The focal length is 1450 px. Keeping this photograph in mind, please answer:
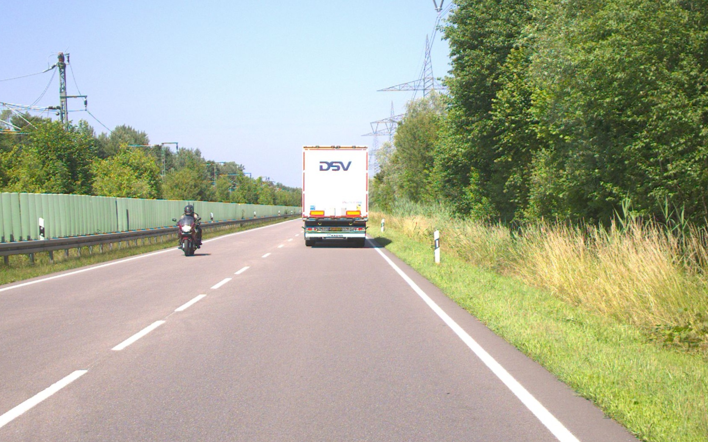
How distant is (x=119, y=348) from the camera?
51.2ft

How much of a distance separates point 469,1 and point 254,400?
35804 millimetres

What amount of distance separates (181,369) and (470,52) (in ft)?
110

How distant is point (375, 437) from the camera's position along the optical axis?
9.81 meters

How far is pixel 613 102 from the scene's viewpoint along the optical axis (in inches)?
1114

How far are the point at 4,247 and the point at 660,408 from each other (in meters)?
24.7

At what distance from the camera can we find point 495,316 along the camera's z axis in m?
19.6

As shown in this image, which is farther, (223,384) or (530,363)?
(530,363)

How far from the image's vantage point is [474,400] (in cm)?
1171

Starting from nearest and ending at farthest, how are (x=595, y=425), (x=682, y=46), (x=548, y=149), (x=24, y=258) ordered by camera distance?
(x=595, y=425)
(x=682, y=46)
(x=24, y=258)
(x=548, y=149)

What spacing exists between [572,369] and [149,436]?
16.2ft

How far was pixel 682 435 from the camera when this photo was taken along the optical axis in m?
9.40

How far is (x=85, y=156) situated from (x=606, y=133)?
29.3 meters

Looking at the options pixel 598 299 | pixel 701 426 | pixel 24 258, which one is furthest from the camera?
pixel 24 258

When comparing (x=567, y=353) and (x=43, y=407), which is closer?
(x=43, y=407)

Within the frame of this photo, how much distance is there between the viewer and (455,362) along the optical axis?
14.5m

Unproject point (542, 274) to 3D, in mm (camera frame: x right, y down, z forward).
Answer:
(3688, 1050, 28403)

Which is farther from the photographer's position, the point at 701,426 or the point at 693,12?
the point at 693,12

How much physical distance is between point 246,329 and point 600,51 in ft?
48.9

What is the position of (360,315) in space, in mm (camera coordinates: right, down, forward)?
(97, 1347, 20818)

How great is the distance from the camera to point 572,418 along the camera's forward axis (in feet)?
35.0

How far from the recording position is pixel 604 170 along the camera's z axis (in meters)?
31.9

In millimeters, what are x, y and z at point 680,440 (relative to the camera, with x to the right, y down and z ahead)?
(2063, 1380, 9193)
